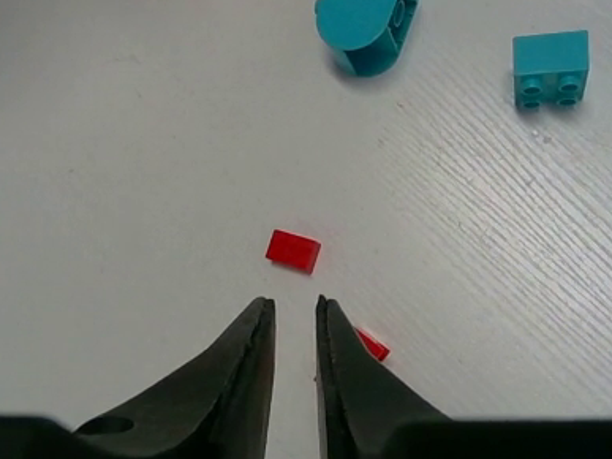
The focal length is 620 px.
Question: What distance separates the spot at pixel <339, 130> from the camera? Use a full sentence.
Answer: The range from the camera to the spot at pixel <339, 130> is 33.1 centimeters.

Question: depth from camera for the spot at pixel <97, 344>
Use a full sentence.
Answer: The spot at pixel <97, 344> sits 35.0 centimeters from the camera.

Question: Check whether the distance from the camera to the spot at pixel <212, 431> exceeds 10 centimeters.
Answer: no

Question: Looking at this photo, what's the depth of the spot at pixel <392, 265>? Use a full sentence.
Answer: Seen from the camera, the spot at pixel <392, 265> lies at a depth of 30.5 centimeters.

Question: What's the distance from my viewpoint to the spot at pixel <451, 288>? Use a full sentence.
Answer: The estimated depth of the spot at pixel <451, 288> from the camera is 29.3 centimeters.

